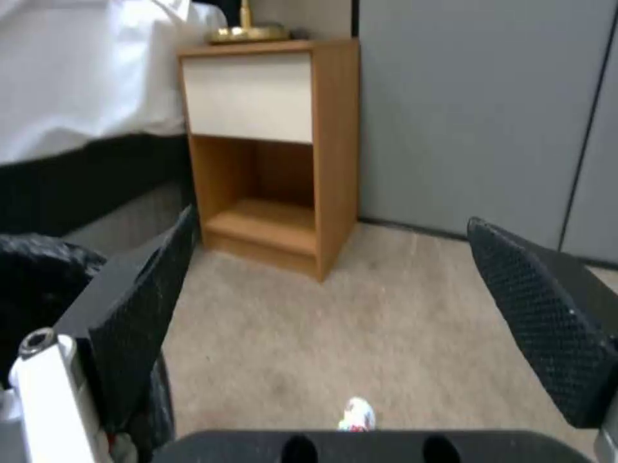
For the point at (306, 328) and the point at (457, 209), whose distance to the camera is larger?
The point at (457, 209).
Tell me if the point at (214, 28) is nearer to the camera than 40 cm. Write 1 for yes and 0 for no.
0
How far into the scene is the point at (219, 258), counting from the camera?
88.8 cm.
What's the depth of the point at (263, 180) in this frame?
117.1 cm.
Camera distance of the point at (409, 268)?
81.7 cm.
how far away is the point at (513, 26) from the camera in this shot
72.5 cm.
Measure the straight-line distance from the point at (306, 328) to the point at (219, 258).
34.9 cm.
